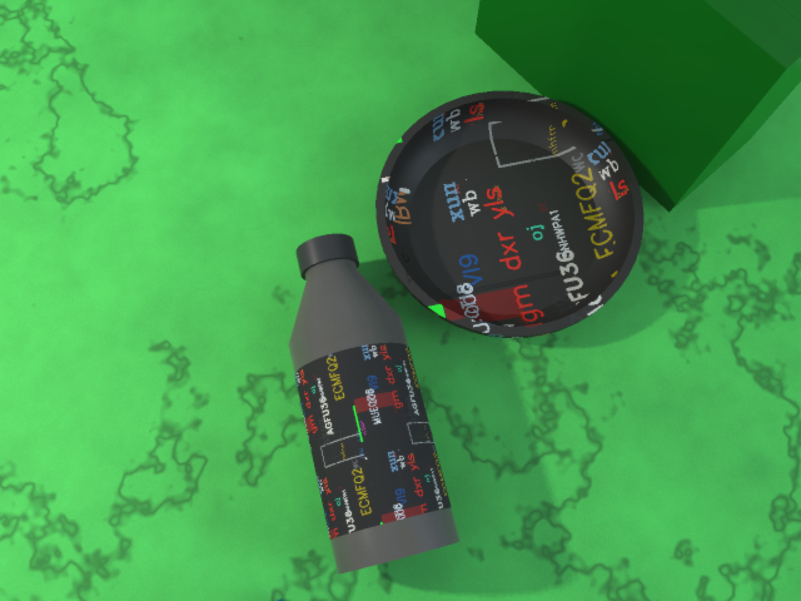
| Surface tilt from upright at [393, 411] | 63 deg |
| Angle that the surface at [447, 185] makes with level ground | 0 deg |
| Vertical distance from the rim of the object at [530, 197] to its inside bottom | 0.8 inches |
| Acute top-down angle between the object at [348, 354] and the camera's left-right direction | 76 deg |
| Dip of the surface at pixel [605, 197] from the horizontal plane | 42 deg |
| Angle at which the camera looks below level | 72 deg |
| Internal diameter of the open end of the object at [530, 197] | 5.1 inches |
